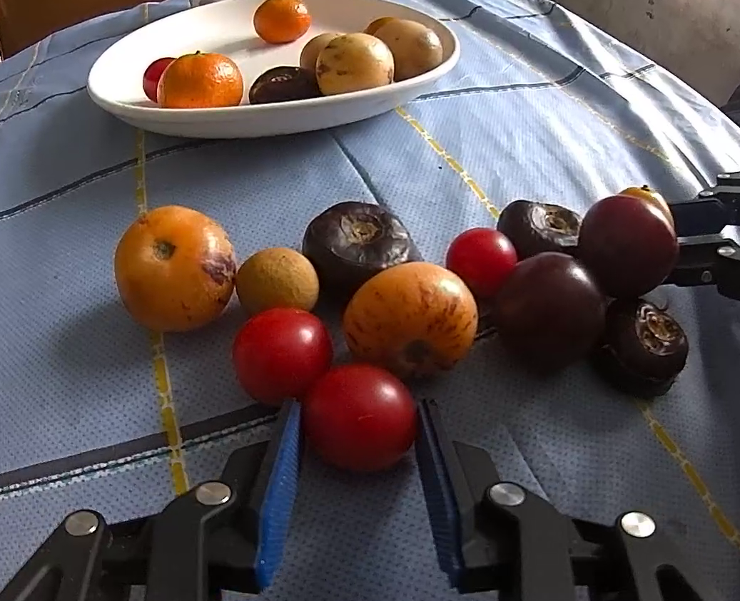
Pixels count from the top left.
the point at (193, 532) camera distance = 6 cm.
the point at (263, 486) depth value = 8 cm.
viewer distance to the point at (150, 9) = 42 cm.
